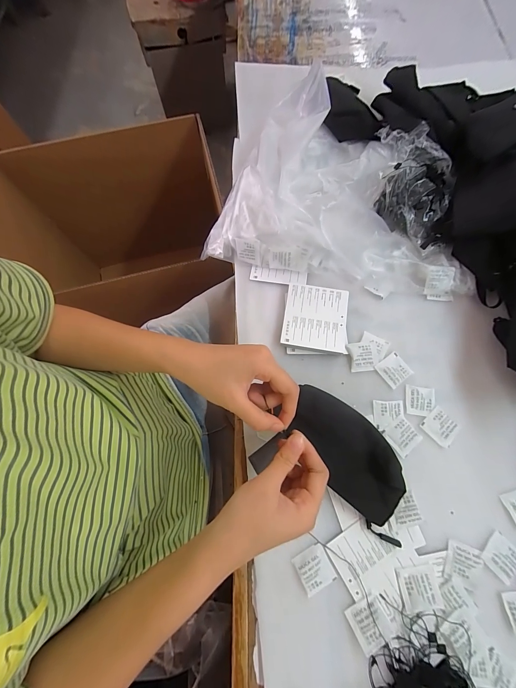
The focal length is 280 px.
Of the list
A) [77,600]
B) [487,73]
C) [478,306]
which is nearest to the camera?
[77,600]

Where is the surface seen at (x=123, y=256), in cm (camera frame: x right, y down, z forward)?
(-58.0, -37.8, 119.2)

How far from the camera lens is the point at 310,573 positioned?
12.72 inches

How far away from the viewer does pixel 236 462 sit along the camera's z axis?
0.365 m

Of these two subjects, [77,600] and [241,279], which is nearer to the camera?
[77,600]

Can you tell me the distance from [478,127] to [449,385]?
14.80 inches

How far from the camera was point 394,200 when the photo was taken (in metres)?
0.429

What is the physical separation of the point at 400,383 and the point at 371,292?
14.1 centimetres

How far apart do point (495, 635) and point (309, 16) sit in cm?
116.6

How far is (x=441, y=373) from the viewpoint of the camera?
15.67 inches

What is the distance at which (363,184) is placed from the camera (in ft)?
1.428

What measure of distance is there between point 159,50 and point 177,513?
1.797 m

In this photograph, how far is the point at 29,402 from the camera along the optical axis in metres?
0.209

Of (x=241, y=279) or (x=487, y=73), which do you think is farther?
(x=487, y=73)

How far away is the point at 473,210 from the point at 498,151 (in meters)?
0.124

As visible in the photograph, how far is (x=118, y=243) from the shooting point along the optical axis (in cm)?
113.0

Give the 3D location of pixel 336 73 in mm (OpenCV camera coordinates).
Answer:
(165, -571, 582)

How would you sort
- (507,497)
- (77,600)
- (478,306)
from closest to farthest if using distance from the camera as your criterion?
(77,600) < (507,497) < (478,306)

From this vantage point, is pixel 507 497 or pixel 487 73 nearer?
pixel 507 497

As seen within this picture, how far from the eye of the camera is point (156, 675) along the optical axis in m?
0.432

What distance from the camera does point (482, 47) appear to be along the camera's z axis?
61.4 centimetres

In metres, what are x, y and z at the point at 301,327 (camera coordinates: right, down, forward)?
(0.064, -0.024, 0.404)

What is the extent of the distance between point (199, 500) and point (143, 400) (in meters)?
0.168
